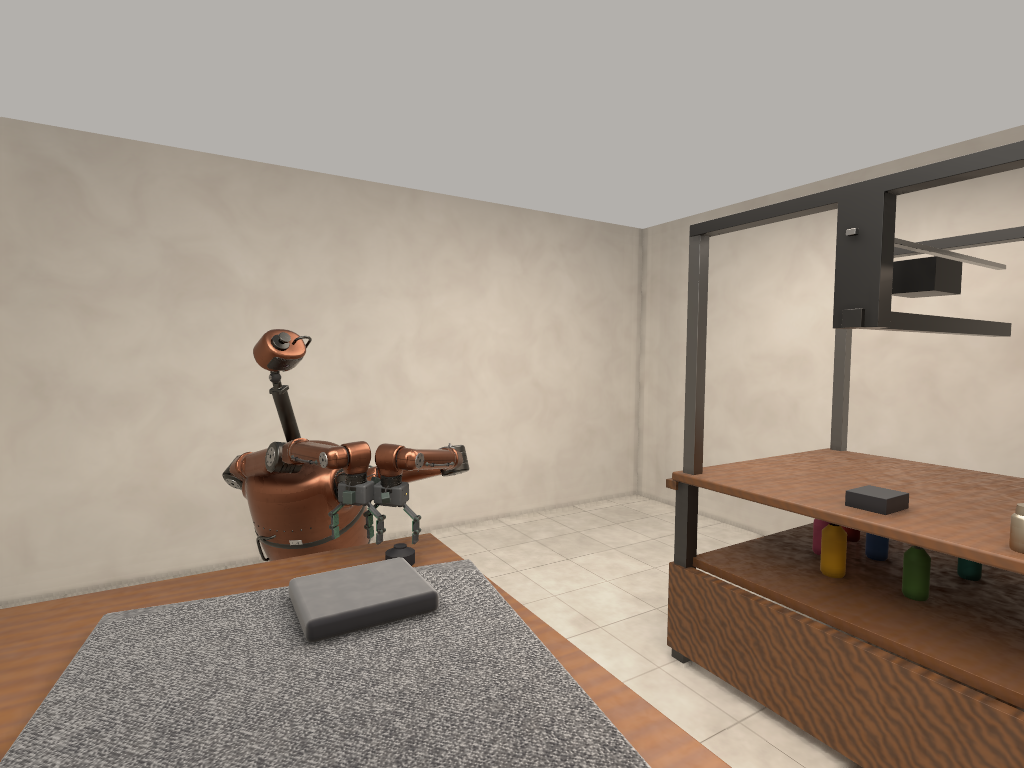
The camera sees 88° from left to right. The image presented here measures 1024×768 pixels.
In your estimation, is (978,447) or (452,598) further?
(978,447)

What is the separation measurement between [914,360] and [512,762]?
349.8 centimetres

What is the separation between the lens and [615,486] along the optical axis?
5.103m

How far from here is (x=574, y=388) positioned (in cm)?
478.5

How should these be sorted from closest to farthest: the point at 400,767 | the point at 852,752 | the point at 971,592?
the point at 400,767 < the point at 852,752 < the point at 971,592

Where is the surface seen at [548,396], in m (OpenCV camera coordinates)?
(0.321, 0.110, 4.643)

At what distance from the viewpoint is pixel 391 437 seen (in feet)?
12.904

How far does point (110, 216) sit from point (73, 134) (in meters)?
0.450

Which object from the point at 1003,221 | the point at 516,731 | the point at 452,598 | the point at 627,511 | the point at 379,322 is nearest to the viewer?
the point at 516,731

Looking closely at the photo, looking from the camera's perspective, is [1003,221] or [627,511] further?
[627,511]

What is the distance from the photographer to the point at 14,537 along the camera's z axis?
287.8 centimetres

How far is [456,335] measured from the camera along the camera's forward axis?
13.646 ft

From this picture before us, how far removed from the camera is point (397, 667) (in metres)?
1.028

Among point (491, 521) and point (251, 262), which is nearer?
point (251, 262)

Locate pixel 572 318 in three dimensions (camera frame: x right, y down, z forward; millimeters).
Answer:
(542, -586, 4731)

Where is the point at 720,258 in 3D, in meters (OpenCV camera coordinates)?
(1.721, -1.036, 4.362)

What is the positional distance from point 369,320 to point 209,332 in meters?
1.008

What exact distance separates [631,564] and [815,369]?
6.160ft

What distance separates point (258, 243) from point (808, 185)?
12.373 feet

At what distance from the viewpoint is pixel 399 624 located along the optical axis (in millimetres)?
1191

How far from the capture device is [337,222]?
365.4 cm

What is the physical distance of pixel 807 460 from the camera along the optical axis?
2.668 metres

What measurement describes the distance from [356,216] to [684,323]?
2876 mm
